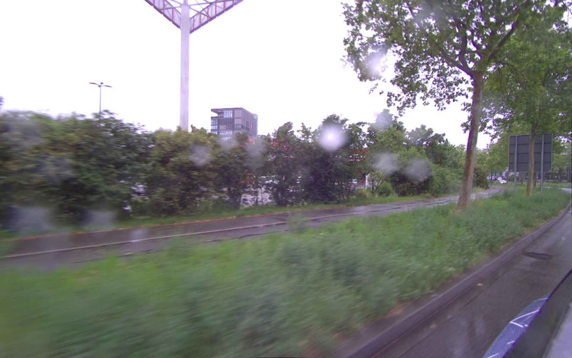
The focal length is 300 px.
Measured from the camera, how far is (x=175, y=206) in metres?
10.2

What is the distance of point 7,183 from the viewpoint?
23.5ft

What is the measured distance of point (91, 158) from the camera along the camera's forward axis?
8.61m

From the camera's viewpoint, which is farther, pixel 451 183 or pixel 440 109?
pixel 451 183

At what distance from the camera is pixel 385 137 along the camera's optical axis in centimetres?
1949

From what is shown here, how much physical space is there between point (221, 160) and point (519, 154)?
26.7 meters

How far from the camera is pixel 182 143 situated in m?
10.3

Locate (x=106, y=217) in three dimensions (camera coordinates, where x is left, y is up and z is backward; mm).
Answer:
(5401, -1244, -9098)

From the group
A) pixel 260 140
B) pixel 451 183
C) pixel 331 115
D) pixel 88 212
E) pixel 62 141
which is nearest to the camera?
pixel 62 141

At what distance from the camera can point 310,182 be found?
17067 millimetres

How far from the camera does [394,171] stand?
998 inches

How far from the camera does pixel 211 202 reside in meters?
12.5

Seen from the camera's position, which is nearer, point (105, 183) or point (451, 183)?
point (105, 183)

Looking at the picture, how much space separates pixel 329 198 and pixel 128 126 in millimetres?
10988

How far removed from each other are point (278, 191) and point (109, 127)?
8.06 meters

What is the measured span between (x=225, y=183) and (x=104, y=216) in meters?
4.89

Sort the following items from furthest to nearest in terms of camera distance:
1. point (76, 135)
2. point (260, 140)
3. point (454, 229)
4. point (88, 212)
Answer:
1. point (260, 140)
2. point (88, 212)
3. point (76, 135)
4. point (454, 229)

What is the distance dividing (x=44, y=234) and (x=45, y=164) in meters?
1.68

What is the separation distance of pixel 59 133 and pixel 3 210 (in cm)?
222

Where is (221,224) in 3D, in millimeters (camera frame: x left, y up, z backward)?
(1849, -1427, -8981)

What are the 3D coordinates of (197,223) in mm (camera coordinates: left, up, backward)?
(2599, -1432, -9105)

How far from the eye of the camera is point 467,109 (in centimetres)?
2095
